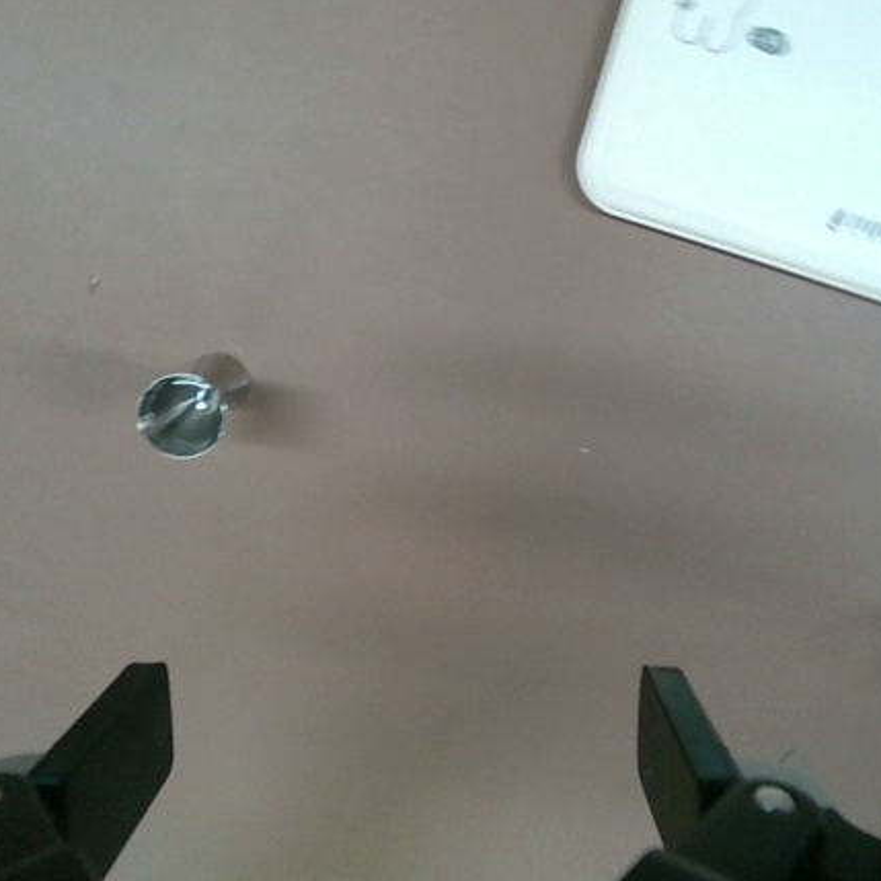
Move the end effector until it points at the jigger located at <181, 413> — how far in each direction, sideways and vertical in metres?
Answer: left 0.141 meters / up 0.038 meters
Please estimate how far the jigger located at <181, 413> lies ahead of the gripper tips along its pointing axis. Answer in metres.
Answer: ~0.279 meters
